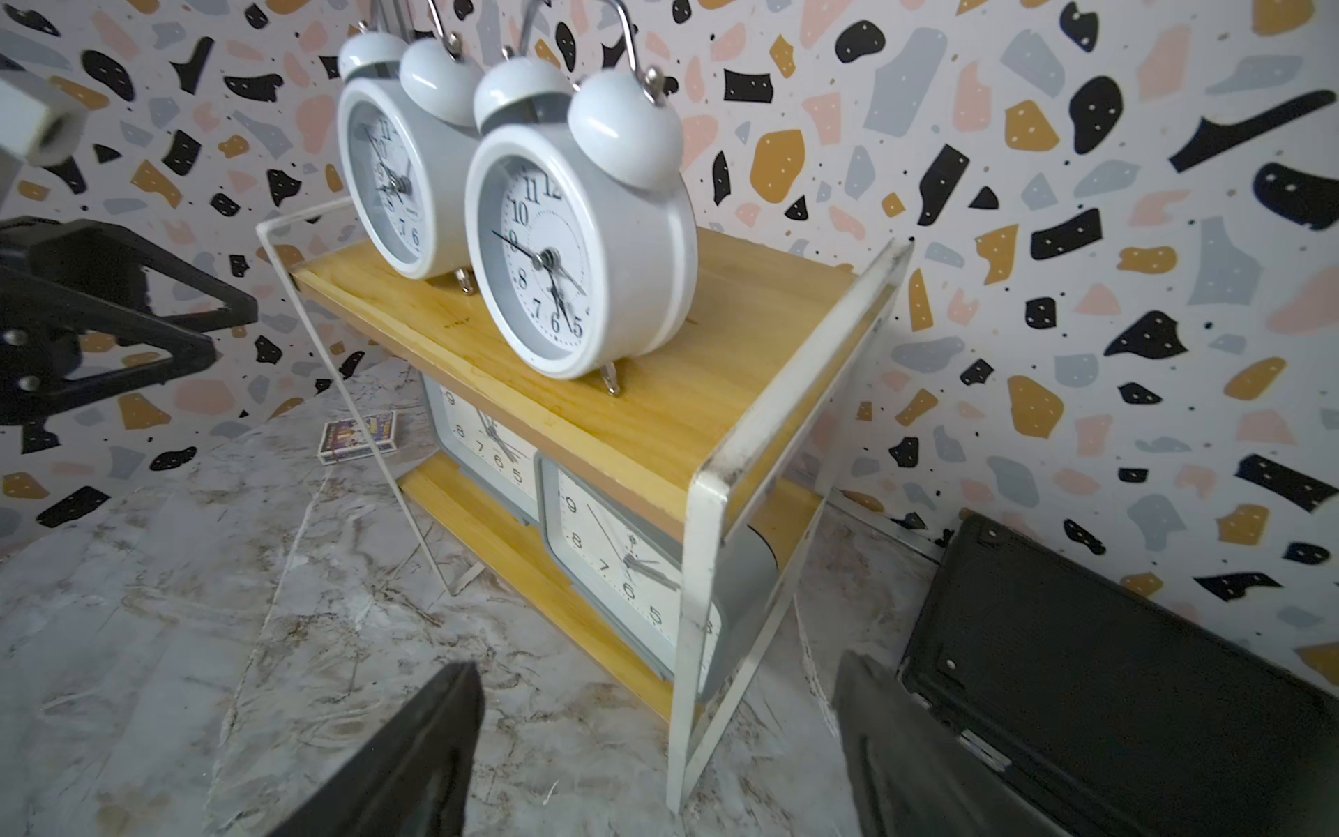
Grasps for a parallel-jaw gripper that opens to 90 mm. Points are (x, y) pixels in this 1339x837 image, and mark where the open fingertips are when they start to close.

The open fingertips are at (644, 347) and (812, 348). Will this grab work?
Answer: No

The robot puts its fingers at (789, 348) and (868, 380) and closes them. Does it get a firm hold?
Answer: Yes

